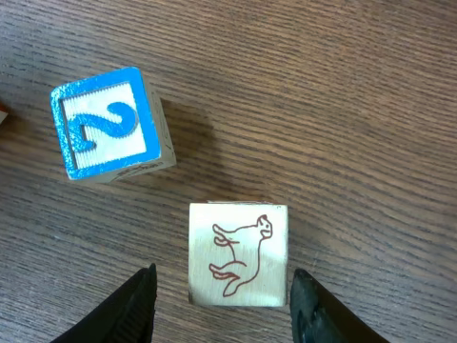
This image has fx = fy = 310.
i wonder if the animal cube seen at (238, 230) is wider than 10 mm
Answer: yes
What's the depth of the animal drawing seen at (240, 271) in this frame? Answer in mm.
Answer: 93 mm
